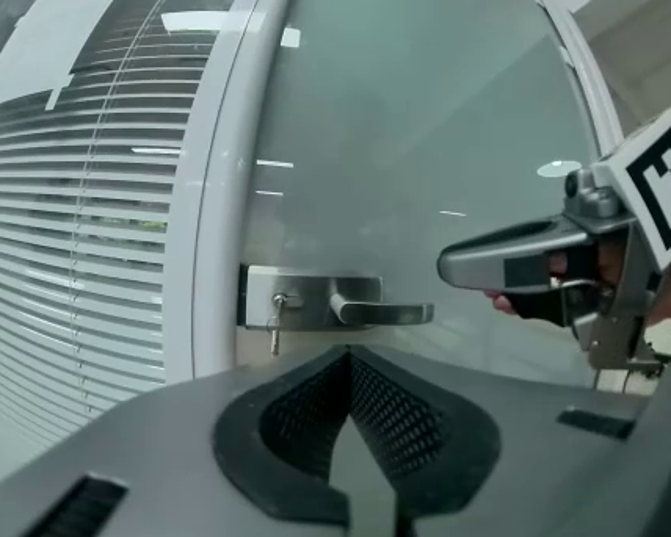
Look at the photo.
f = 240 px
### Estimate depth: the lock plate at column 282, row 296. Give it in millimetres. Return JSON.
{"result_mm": 261}

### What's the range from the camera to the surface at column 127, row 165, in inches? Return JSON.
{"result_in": 8.3}

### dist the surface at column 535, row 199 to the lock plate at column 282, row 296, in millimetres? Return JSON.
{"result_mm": 479}

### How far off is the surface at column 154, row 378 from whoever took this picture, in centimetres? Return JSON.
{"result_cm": 23.3}

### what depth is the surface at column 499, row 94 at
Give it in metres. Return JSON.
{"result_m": 0.334}

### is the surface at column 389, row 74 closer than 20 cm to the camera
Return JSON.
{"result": false}

